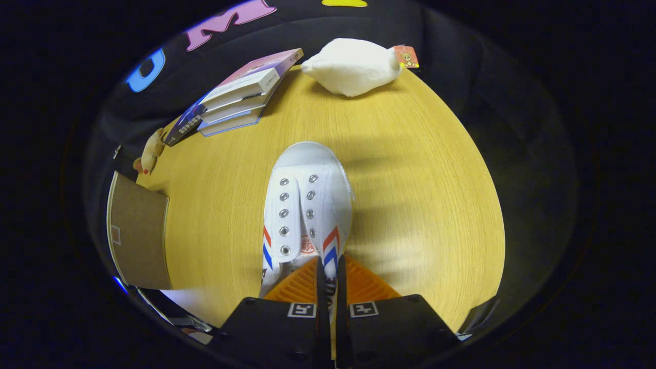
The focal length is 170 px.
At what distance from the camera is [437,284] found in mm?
124

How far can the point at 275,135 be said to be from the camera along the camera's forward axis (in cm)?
27.4

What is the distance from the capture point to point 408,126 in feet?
0.770

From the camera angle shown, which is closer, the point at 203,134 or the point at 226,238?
the point at 226,238

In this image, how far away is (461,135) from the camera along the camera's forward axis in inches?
8.27

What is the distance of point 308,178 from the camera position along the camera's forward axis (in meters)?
0.158

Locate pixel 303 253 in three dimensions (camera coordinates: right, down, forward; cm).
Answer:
(-2.2, 6.8, 13.4)

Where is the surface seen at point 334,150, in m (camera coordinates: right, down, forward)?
(0.009, -0.055, 0.234)

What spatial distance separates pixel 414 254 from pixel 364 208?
0.084 metres

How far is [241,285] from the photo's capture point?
0.533 ft

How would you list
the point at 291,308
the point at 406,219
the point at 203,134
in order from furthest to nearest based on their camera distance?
1. the point at 203,134
2. the point at 406,219
3. the point at 291,308

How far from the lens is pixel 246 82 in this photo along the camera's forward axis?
8.38 inches

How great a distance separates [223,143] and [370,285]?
36.6 cm

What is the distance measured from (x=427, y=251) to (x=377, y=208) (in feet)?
0.271

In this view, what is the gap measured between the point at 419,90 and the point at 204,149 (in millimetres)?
509

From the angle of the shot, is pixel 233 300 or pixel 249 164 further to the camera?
pixel 249 164

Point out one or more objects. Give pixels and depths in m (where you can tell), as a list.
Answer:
- wooden table (411,179): 0.193 m
- white canvas shoe (307,205): 0.147 m
- storage box (138,236)
- white plush toy (354,66): 0.198 m
- small brown plush (151,151)

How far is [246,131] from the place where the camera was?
11.69 inches
